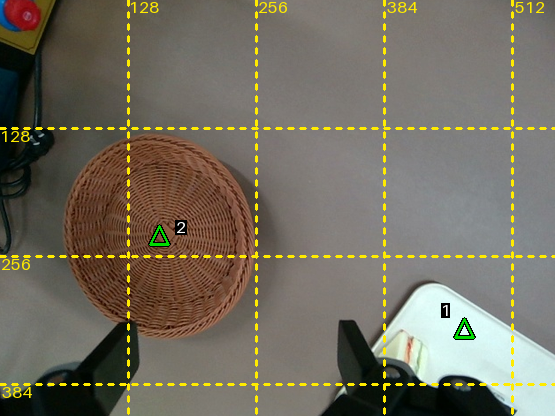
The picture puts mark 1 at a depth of 48 cm.
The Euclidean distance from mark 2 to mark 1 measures 47 cm.
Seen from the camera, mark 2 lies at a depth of 52 cm.
